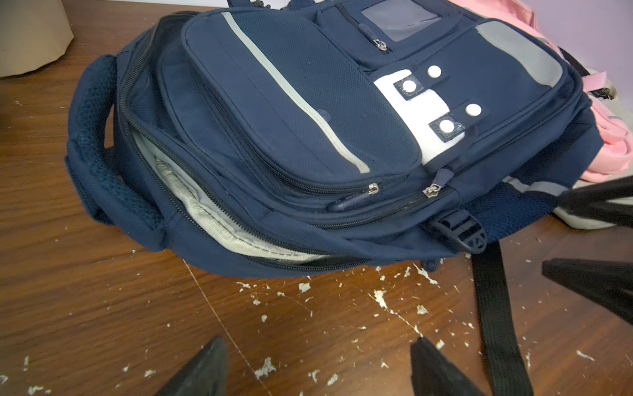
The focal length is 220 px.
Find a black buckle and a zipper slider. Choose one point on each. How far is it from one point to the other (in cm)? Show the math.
Black buckle: at (456, 224), depth ≈ 17.3 cm
Zipper slider: at (445, 174), depth ≈ 16.5 cm
Gap across the image ≈ 3.8 cm
Depth gap = 17.3 − 16.5 = 0.8 cm
Distance = √(gap across the image² + depth gap²) = √(3.8² + 0.8²) = 3.9 cm
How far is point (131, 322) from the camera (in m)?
0.146
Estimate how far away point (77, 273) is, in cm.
15.3
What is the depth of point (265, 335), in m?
0.159
